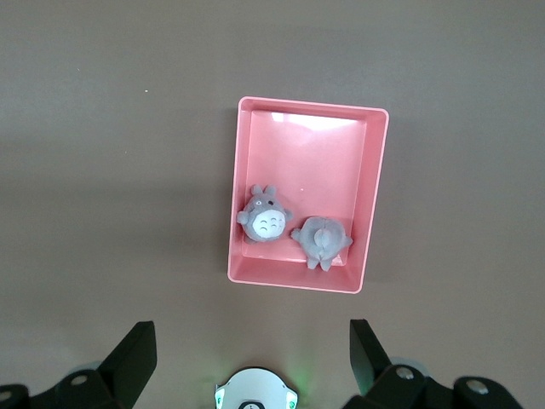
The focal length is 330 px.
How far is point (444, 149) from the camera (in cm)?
62.4
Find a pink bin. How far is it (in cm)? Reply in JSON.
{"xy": [318, 151], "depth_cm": 63.5}
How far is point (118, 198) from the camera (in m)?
0.670
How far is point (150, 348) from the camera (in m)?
0.144
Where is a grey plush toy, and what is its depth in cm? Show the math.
Location: (322, 239)
Endpoints: (307, 220), (333, 258)
Size in the image = sqrt((333 - 307)**2 + (258 - 220)**2) = 46 px
Actual size ~ 8.5 cm
Depth = focal length * actual size / size in the image = 330 * 8.5 / 46 = 61.0 cm
